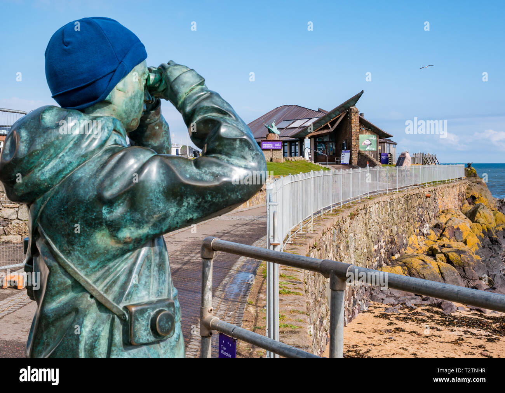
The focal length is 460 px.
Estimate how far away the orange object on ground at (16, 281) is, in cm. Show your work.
Opposite edges: (2, 280), (23, 280)
Real span ≈ 33.3 cm
Span in the image = 23 - 2 = 21 px
Depth = focal length * real span / span in the image = 460 * 33.3 / 21 = 729.4 cm
